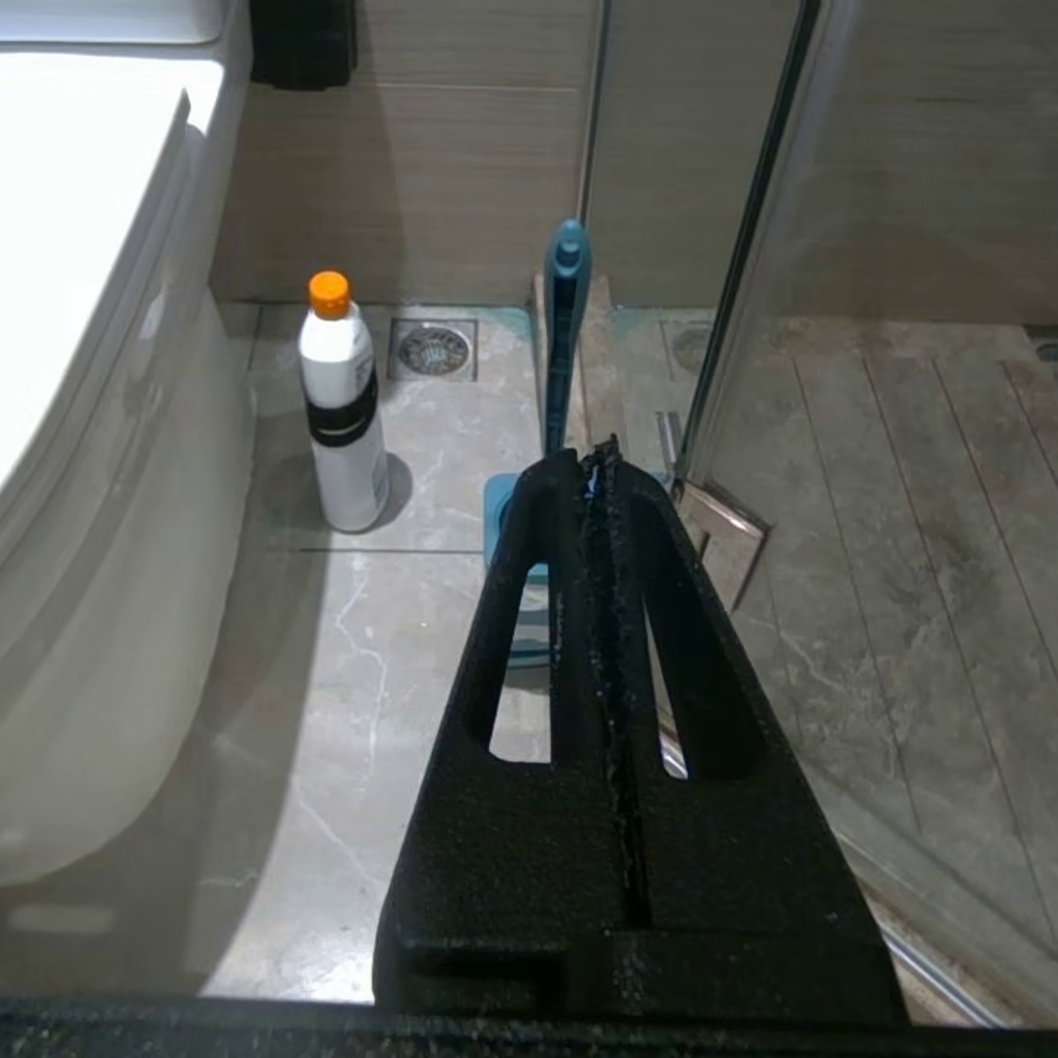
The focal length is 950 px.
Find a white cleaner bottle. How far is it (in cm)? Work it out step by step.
Position in the image: (335, 340)
Edge pixels: (305, 406), (378, 397)
Size in pixels = √((378 - 305)² + (406 - 397)²) = 74 px
True size ≈ 5.8 cm
Distance from the camera = focal length × true size / size in pixels = 950 × 5.8 / 74 = 74.5 cm
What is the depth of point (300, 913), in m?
0.682
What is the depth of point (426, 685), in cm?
78.4
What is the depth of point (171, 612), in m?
0.714
